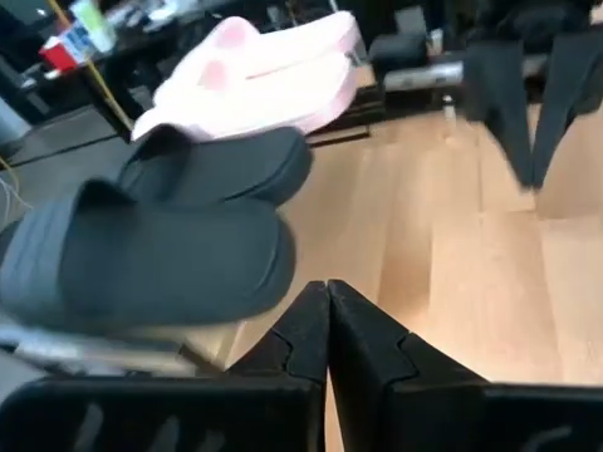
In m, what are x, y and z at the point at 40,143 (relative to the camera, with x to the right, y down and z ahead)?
(-2.767, -0.873, 4.201)

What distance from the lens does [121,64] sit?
214.0 centimetres

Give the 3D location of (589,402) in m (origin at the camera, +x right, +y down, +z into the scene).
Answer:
(0.024, 0.015, 0.035)

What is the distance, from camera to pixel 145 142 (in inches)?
12.85

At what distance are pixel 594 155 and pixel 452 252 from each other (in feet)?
0.554

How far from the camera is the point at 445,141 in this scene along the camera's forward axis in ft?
1.632

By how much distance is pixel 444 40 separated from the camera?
596 mm

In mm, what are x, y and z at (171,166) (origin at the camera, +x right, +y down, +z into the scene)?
(-110, -50, 340)

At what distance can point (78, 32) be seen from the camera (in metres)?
2.039

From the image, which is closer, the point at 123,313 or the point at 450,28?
the point at 123,313

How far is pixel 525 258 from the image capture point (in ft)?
1.169

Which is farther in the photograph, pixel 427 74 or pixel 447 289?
pixel 447 289

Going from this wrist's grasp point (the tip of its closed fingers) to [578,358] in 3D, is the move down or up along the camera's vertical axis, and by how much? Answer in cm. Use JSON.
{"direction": "down", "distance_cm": 7.4}

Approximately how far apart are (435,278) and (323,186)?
0.206 metres

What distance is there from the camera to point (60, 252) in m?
0.248

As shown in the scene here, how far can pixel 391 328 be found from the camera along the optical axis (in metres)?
0.076

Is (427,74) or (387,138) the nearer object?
(427,74)

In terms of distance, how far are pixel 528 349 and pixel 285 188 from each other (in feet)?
0.714

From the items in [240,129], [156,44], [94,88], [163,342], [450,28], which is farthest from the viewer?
[94,88]

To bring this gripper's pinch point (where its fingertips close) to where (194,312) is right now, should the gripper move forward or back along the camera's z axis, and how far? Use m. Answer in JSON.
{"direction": "forward", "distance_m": 0.111}

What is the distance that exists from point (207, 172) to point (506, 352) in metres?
0.269

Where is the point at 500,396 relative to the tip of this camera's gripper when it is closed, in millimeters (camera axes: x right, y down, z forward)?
(10, -6, -75)

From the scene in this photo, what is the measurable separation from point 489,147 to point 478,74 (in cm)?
25.3

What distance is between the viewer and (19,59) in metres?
3.971

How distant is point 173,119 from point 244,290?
0.642ft

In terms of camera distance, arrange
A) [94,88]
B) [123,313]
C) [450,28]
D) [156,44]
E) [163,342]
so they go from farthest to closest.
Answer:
[94,88] → [156,44] → [450,28] → [123,313] → [163,342]

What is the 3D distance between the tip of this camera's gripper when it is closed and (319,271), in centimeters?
33.0
